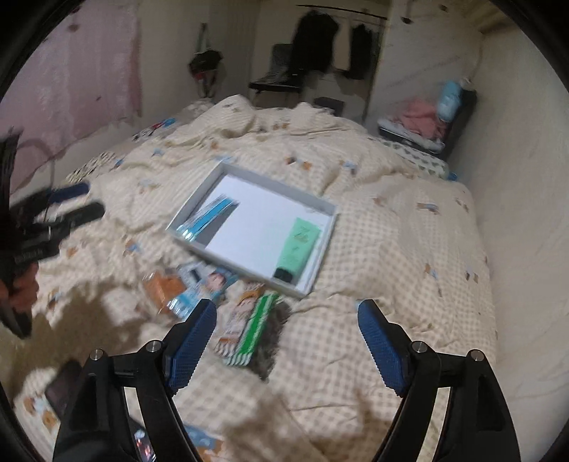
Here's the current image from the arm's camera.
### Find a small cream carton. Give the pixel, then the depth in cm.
I can't see the small cream carton here.

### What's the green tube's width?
roughly 4.9 cm

